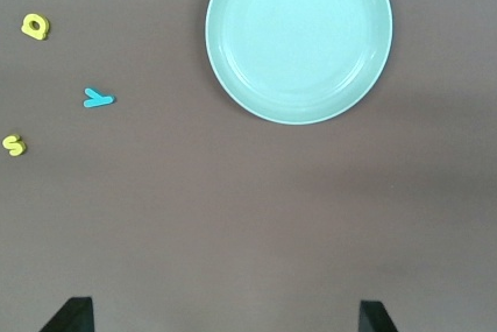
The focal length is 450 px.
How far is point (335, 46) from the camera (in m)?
0.501
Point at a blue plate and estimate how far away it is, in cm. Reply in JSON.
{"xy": [299, 16], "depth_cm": 49.1}
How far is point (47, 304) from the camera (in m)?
0.630
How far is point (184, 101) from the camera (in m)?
0.529
